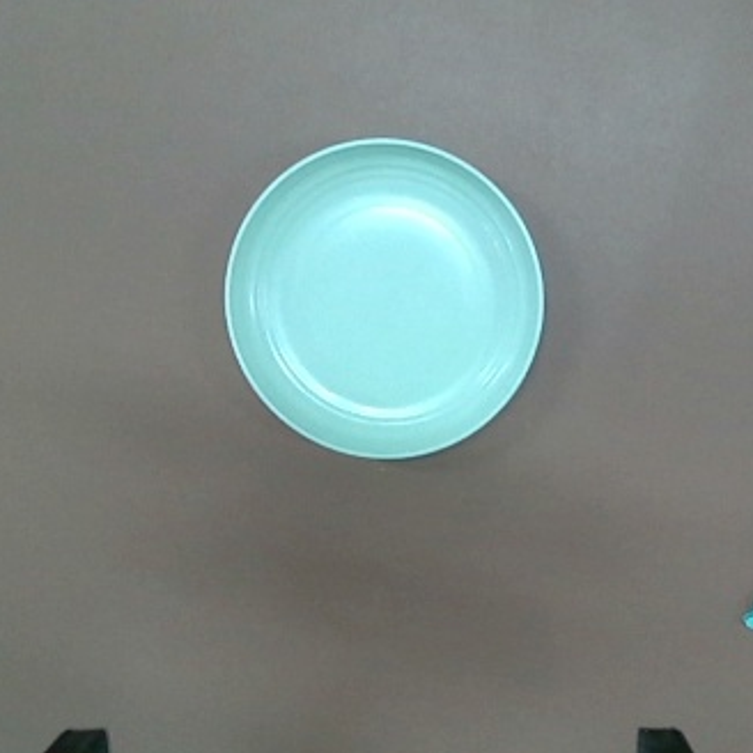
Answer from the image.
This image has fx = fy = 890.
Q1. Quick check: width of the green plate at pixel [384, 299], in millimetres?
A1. 199

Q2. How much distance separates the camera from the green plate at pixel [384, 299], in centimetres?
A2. 57.0

